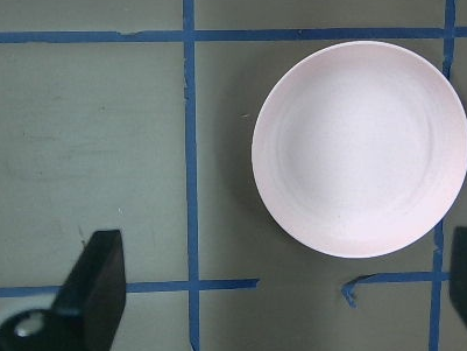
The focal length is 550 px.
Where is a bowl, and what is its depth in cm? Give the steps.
Location: (360, 148)
Endpoints: (360, 41), (360, 257)
Apparent span = 257 − 41 = 216 px
Physical span ≈ 19.7 cm
Depth = focal length × physical span ÷ apparent span = 550 × 19.7 ÷ 216 = 50.2 cm
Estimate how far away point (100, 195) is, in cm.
50.3
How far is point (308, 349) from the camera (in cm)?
53.9
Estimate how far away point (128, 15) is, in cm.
48.1
